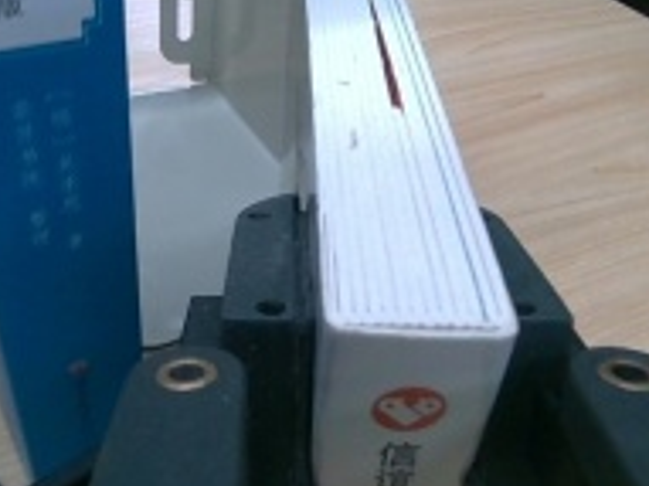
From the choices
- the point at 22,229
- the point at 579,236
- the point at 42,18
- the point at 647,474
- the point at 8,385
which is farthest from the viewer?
the point at 579,236

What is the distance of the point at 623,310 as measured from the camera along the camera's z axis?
25.7cm

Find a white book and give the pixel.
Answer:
(382, 151)

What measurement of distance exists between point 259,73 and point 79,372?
167mm

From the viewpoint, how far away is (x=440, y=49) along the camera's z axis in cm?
38.8

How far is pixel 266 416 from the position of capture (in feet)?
0.269

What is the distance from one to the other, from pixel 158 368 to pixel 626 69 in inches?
15.20

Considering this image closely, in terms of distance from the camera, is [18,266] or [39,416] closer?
[18,266]

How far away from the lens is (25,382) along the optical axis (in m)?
0.145

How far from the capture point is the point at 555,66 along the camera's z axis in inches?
15.34

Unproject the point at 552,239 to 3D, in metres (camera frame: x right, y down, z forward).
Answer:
(0.084, -0.002, 0.279)

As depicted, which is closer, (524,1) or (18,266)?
(18,266)

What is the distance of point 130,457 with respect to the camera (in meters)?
0.060

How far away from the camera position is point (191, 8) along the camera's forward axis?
30.5cm

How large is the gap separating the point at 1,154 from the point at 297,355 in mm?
61

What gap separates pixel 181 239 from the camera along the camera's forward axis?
24.8 centimetres

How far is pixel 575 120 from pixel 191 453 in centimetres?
32.4

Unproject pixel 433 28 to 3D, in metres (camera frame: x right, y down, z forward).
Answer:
(0.060, -0.119, 0.407)
